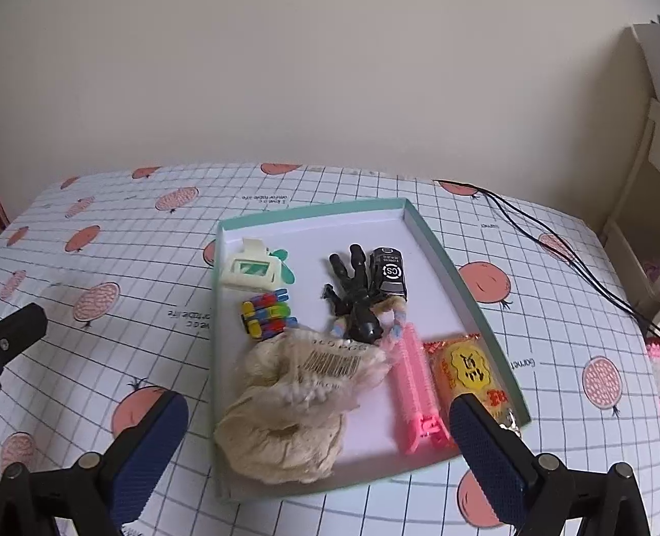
| distant one of pixel (290, 324), pixel (506, 191) | Pixel (506, 191) |
| camera depth of pixel (439, 204) | 42.7 cm |
| d(pixel (439, 204), pixel (290, 324)) | 29.3 cm |
| pixel (310, 535) or pixel (416, 339) farther away | Pixel (416, 339) |
| distance from camera to pixel (572, 287) | 31.6 cm |
